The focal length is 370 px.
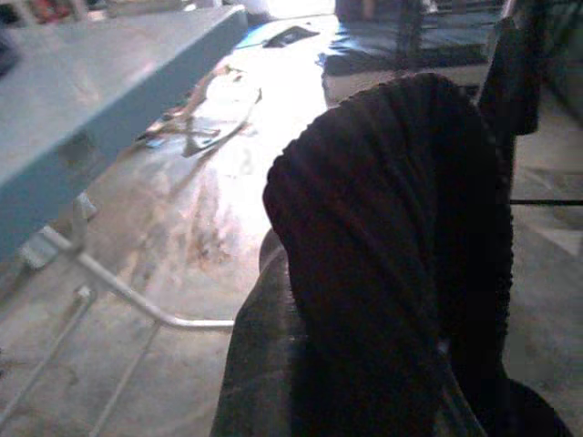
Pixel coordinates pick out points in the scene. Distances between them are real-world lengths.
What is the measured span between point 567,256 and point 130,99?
3.858ft

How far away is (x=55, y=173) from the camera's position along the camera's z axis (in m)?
0.242

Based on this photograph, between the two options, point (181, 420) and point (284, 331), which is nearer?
point (284, 331)

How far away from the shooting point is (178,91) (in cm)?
36.3

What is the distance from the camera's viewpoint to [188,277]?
3.628ft

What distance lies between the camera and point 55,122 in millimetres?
265

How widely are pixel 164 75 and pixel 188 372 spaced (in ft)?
2.510

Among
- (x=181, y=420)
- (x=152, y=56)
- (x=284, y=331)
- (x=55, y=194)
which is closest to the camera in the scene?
(x=284, y=331)

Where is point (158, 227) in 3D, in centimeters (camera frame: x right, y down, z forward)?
(-47.3, 3.3, 128.7)

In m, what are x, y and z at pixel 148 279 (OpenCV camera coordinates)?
(-0.443, 0.185, 1.115)

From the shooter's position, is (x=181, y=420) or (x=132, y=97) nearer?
(x=132, y=97)

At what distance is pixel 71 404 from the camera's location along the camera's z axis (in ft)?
2.866

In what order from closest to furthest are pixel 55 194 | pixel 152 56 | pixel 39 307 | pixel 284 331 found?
1. pixel 284 331
2. pixel 55 194
3. pixel 152 56
4. pixel 39 307

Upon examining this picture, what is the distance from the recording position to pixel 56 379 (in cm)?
92.0

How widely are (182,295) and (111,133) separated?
33.35 inches

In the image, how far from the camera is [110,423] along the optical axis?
83.8 centimetres

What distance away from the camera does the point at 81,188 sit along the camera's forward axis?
0.851 ft

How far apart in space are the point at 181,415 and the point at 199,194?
0.790 m

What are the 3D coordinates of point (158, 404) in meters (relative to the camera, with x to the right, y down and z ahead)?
(-0.317, 0.432, 0.854)

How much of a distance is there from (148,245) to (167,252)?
0.084m

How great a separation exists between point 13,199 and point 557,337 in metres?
1.047

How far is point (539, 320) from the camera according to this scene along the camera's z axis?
0.895m
